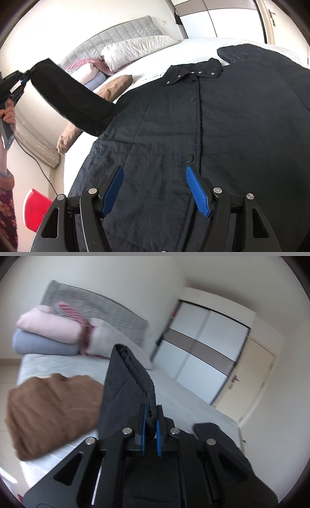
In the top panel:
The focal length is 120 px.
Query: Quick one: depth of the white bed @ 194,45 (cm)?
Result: 82.1
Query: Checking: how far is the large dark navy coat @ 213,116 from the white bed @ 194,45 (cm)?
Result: 101.5
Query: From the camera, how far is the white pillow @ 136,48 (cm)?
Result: 106.7
